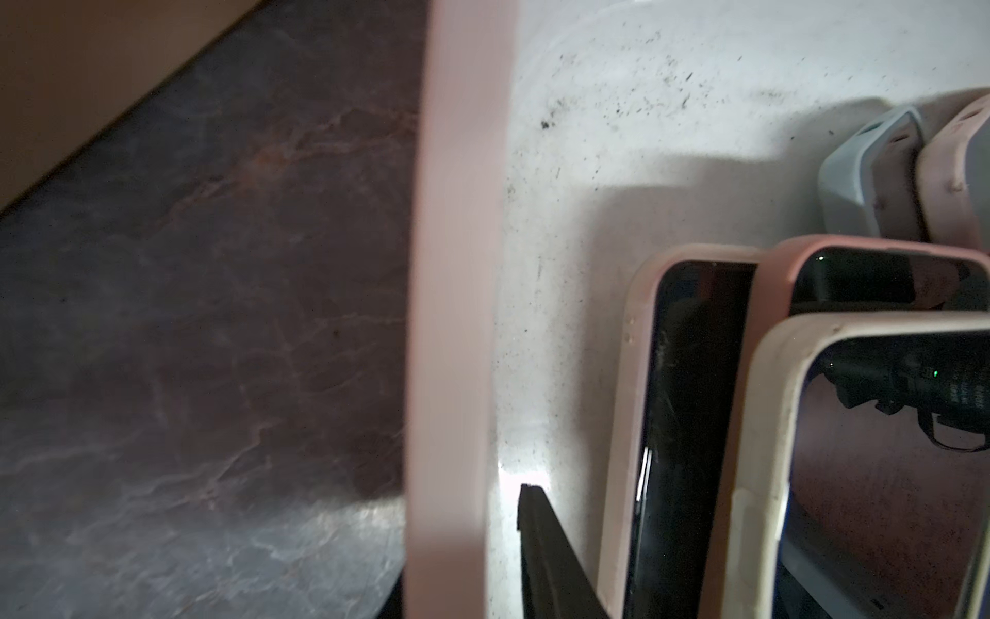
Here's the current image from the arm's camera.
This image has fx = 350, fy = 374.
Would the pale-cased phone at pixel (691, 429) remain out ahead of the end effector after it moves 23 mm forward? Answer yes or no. no
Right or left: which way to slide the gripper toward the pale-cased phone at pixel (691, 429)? right
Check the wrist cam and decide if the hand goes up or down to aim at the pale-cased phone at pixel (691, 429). up
